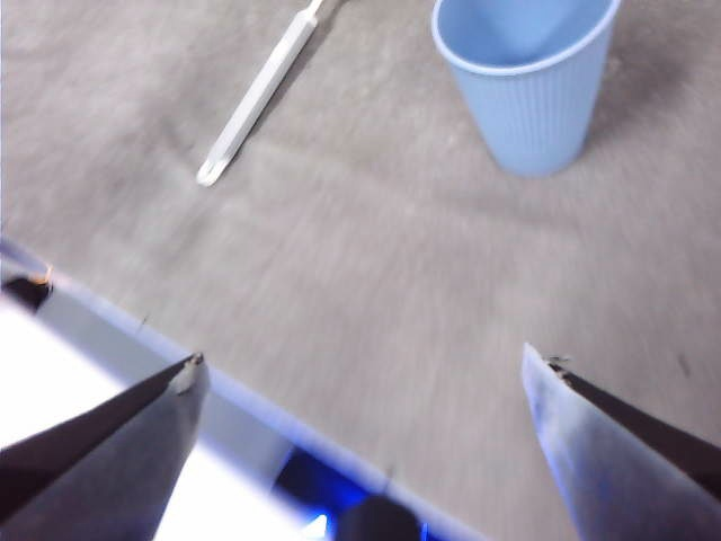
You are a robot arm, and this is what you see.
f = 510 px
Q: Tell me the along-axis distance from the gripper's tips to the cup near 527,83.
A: Roughly 11.9 cm.
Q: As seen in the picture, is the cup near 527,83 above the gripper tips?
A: Yes.
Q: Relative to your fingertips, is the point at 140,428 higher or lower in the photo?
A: Lower.
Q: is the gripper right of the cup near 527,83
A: No.
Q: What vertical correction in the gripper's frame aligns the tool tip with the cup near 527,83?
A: Up 6.7 cm.
